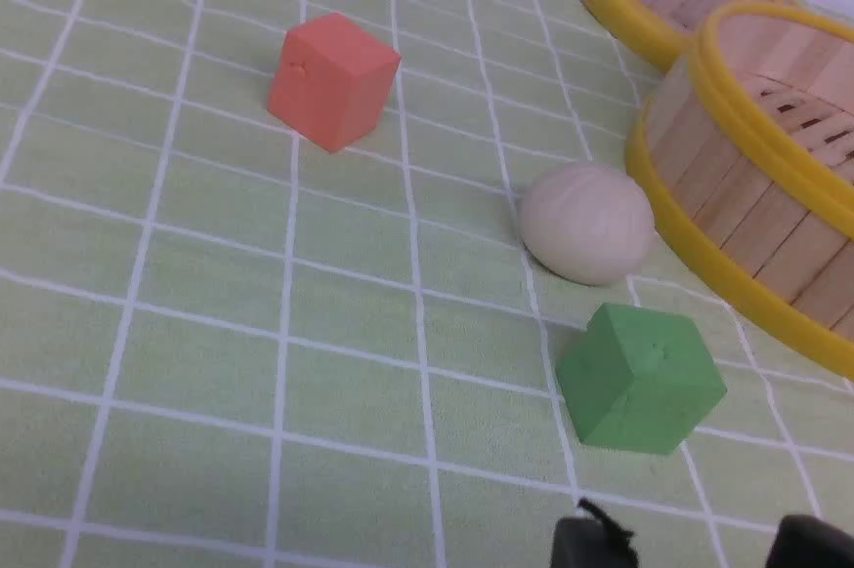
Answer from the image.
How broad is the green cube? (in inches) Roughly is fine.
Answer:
2 inches
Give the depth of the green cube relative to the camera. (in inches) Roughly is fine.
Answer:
11 inches
